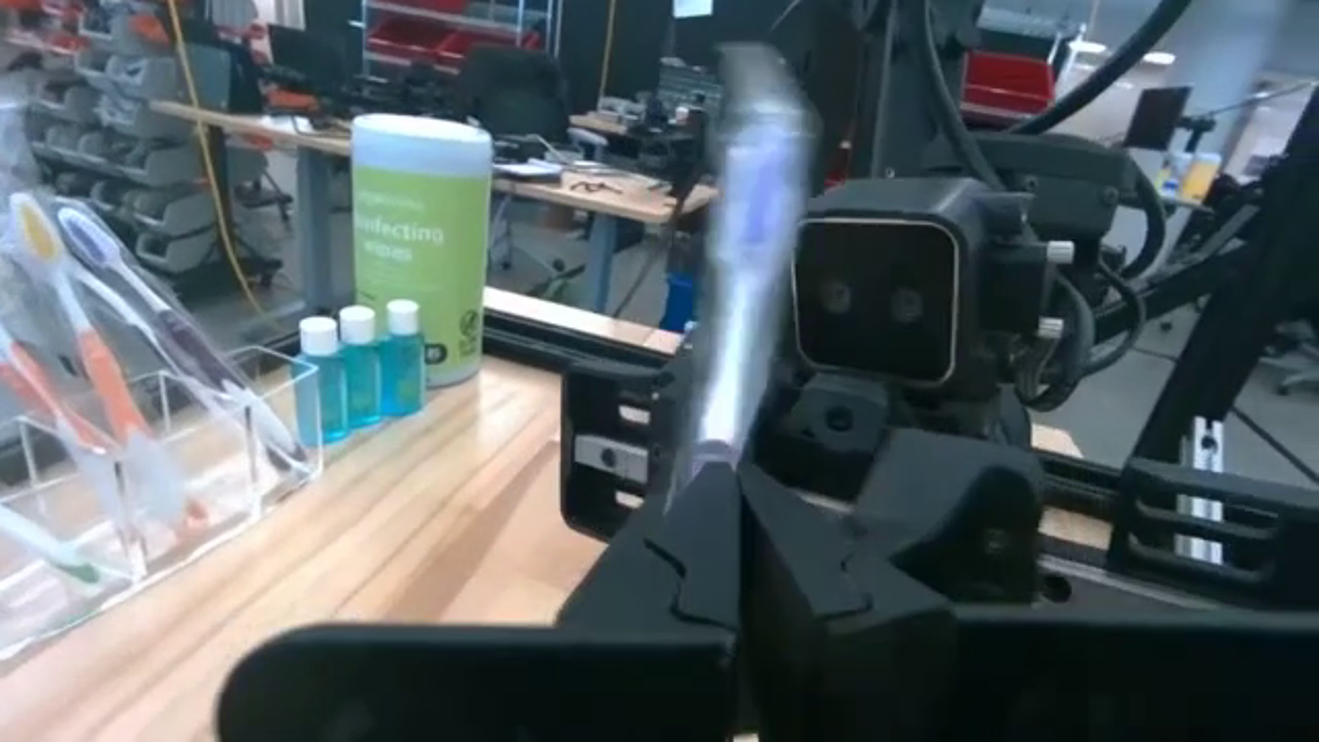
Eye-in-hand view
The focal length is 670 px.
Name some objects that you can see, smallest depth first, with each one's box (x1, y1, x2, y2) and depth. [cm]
clear plastic organizer: [0, 348, 324, 672]; 31.9 cm
wooden desk: [0, 289, 676, 742]; 43.2 cm
small blue liquid bottle: [295, 317, 348, 447]; 46.7 cm
small blue liquid bottle: [338, 305, 381, 429]; 48.0 cm
green disinfecting wipes canister: [352, 113, 493, 387]; 50.6 cm
small blue liquid bottle: [381, 299, 425, 418]; 51.0 cm
computer monitor: [268, 25, 348, 95]; 240.0 cm
wooden desk: [153, 101, 717, 313]; 268.6 cm
black office chair: [451, 45, 608, 284]; 301.0 cm
computer monitor: [1123, 87, 1191, 150]; 311.9 cm
red storage bin: [367, 16, 449, 62]; 427.0 cm

